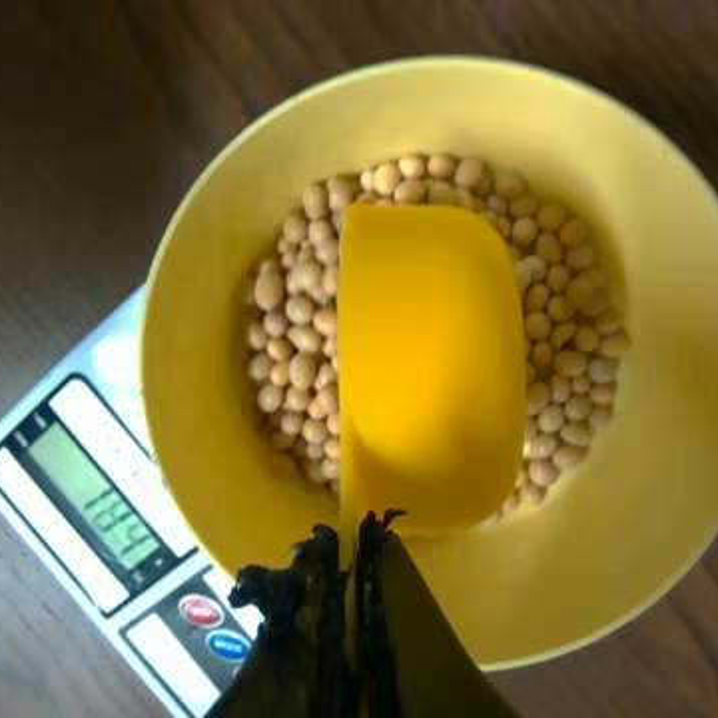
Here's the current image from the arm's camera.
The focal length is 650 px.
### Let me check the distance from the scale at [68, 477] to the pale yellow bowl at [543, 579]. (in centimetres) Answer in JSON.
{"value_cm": 14.8}

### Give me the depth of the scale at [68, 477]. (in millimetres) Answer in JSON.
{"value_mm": 209}

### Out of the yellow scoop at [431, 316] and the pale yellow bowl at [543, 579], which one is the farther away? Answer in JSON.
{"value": "pale yellow bowl"}

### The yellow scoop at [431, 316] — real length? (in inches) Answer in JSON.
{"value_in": 2.5}

